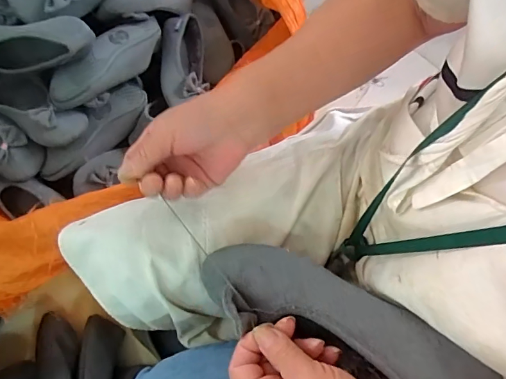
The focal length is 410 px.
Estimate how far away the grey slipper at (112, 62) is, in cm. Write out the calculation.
Edges: (49, 93), (160, 33)
True size across the line of sight: about 23.0 cm
Size in pixels = sqrt((160 - 49)^2 + (93 - 33)^2) = 126 px
Depth = focal length * true size / size in pixels = 410 * 23.0 / 126 = 74.8 cm
